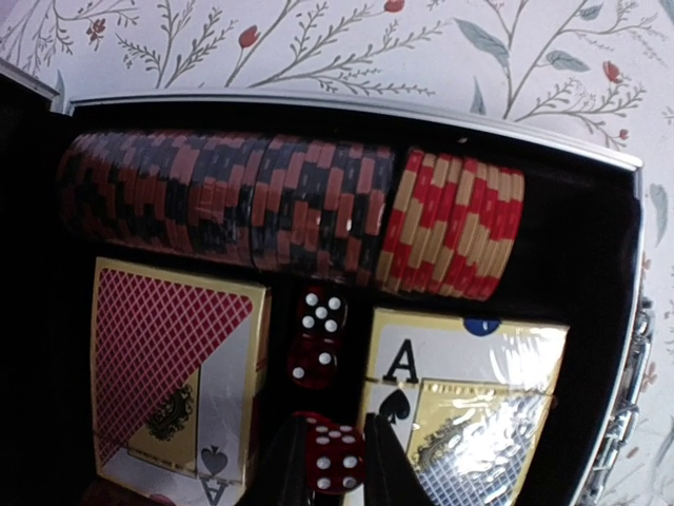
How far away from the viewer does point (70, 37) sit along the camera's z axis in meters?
0.137

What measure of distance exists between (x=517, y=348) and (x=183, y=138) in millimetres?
115

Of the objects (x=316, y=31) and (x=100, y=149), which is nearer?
(x=100, y=149)

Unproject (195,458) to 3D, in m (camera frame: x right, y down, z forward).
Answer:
(-0.047, 0.071, 0.102)

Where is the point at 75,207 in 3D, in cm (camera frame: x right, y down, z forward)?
(-7.9, -1.3, 9.0)

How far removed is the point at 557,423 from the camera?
9.4cm

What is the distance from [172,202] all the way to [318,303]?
51mm

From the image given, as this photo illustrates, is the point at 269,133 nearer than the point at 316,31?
Yes

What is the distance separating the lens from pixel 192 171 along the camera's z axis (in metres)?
0.085

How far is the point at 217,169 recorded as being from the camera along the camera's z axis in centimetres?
8.5

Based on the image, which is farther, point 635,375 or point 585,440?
point 635,375

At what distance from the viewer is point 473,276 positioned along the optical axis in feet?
0.279

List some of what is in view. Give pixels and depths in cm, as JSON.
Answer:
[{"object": "red die", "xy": [334, 459], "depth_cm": 7.2}, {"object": "card deck", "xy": [169, 369], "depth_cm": 10.3}]

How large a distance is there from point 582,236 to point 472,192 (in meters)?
0.049

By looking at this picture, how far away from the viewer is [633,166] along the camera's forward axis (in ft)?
0.286

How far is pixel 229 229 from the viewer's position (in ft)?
0.281

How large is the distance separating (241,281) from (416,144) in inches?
2.51

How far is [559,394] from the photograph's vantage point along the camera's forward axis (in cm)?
9.5
